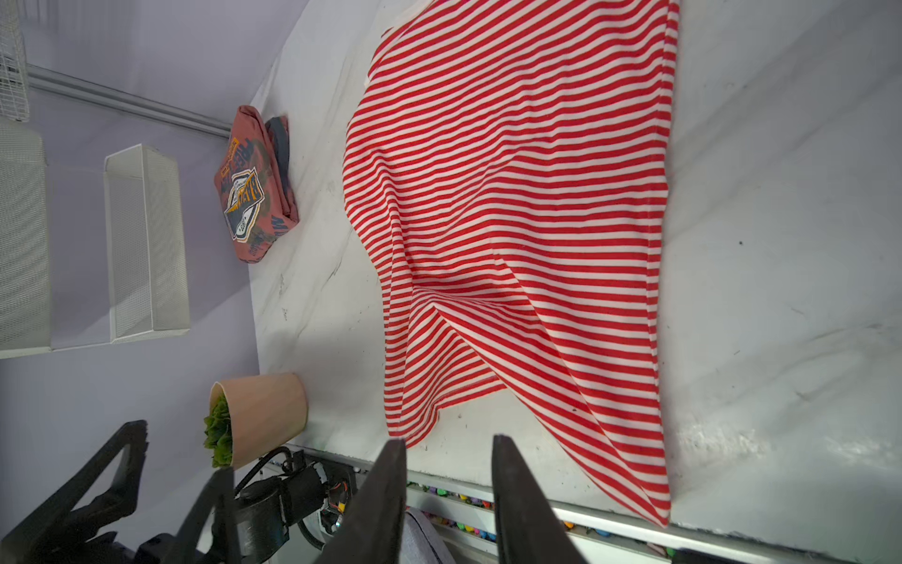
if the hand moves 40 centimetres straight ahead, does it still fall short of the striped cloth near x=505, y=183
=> nope
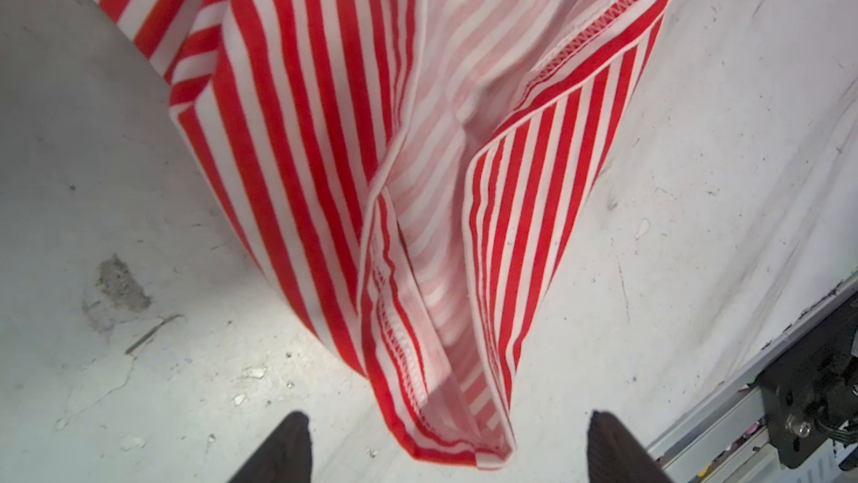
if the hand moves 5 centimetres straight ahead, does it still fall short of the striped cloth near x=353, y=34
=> yep
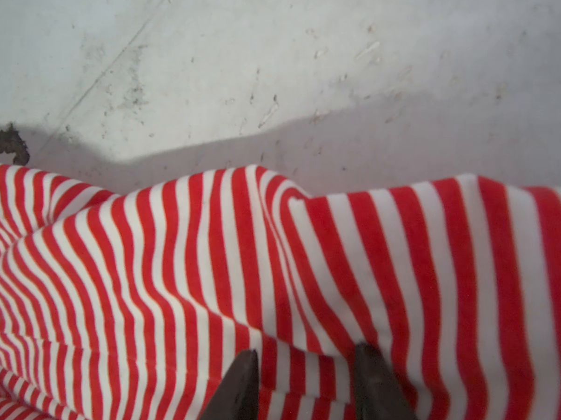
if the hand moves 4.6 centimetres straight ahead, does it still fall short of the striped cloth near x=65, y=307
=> nope
